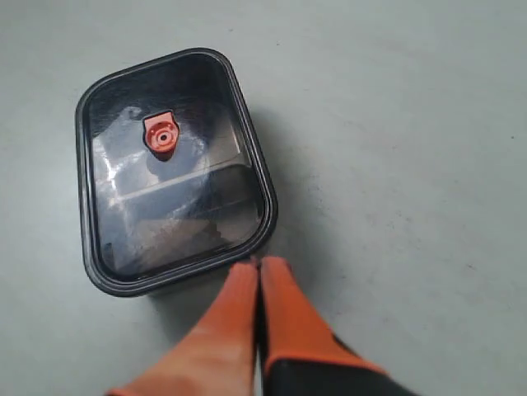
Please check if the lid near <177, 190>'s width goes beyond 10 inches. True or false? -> False.
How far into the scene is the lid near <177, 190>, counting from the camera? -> Somewhere near 324 millimetres.
